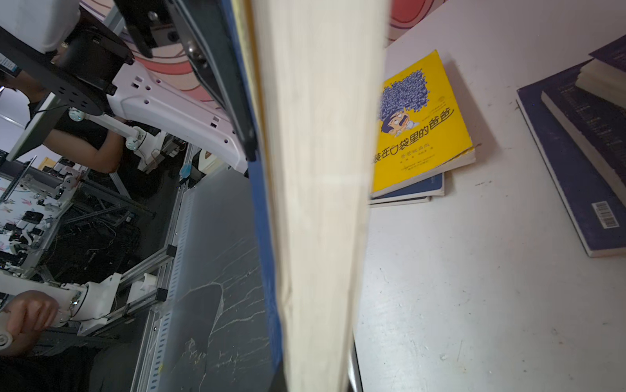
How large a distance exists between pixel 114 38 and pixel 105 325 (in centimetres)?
77.1

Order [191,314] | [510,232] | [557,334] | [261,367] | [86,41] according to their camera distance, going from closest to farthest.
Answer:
[557,334] → [510,232] → [86,41] → [261,367] → [191,314]

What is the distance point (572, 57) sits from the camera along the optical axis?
0.341 meters

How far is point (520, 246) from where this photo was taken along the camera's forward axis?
0.283 m

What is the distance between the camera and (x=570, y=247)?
25.9 centimetres

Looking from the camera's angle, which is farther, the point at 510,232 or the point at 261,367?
the point at 261,367

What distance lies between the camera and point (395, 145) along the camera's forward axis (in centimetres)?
40.7

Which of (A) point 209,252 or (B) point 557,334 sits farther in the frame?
(A) point 209,252

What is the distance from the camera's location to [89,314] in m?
0.764

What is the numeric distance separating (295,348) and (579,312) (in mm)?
310

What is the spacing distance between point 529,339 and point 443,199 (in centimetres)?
16.8

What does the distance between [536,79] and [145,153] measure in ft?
4.384

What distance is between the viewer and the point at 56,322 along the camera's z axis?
735mm

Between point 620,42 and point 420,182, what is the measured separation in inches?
8.97

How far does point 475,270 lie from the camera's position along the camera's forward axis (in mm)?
298

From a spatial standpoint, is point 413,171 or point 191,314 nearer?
point 413,171

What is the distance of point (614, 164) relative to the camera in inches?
9.67

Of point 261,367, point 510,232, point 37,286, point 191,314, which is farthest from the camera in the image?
point 37,286

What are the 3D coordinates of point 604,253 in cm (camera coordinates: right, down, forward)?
(26.8, 5.0, 23.8)

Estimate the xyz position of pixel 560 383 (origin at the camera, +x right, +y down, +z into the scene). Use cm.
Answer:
(21.6, 15.2, 22.2)

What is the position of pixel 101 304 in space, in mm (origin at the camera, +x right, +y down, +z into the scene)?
(-639, 306, 783)

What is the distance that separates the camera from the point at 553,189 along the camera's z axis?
0.289 meters

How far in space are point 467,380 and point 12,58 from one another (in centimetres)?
58.1
